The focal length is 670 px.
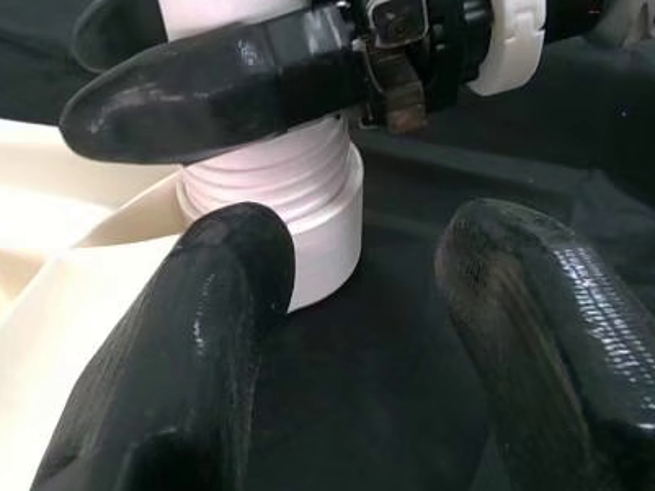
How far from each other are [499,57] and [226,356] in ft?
0.370

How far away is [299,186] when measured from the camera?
17.5cm

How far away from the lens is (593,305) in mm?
68

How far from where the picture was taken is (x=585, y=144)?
10.35 inches

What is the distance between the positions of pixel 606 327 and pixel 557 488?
0.016 m

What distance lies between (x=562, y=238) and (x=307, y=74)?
8.1 cm

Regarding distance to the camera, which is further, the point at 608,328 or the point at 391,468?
the point at 391,468

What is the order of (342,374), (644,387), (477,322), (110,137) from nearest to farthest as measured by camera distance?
(644,387), (477,322), (110,137), (342,374)

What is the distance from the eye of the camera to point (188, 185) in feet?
0.585

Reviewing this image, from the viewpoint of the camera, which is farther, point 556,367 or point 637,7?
point 637,7

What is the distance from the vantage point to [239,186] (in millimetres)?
170

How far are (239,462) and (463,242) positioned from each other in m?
0.040

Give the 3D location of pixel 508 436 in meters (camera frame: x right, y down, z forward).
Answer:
(0.020, 0.021, 0.077)

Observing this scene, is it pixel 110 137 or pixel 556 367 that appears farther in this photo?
pixel 110 137

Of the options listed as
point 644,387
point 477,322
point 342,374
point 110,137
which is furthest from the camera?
point 342,374

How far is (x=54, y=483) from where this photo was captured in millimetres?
59

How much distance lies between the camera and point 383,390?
19.5 centimetres

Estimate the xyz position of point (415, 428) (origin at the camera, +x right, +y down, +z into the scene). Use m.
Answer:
(0.024, 0.049, 0.186)

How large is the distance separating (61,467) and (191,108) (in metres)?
0.093

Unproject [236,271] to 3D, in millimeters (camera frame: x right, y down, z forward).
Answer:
(-11, 3, 77)

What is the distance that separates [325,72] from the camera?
144mm

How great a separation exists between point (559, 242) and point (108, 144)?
104 mm

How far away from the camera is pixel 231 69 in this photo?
13.7 cm
